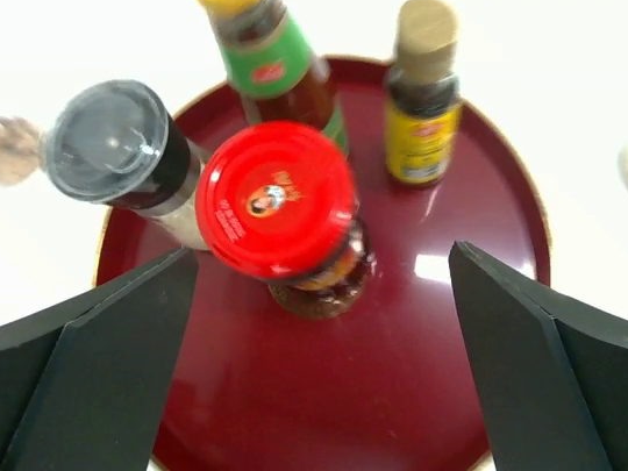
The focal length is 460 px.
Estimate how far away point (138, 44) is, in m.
0.393
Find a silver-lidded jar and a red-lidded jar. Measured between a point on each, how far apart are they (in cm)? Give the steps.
Silver-lidded jar: pixel (116, 151), depth ≈ 20.7 cm
Red-lidded jar: pixel (277, 200), depth ≈ 18.6 cm
Offset in the image plane ≈ 7.9 cm
Depth offset = 20.7 − 18.6 = 2.1 cm
Distance = √(offset in the image plane² + depth offset²) = √(7.9² + 2.1²) = 8.2 cm
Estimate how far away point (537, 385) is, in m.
0.084
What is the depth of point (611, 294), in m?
0.286
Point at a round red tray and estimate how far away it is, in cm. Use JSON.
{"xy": [366, 389], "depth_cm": 28.6}
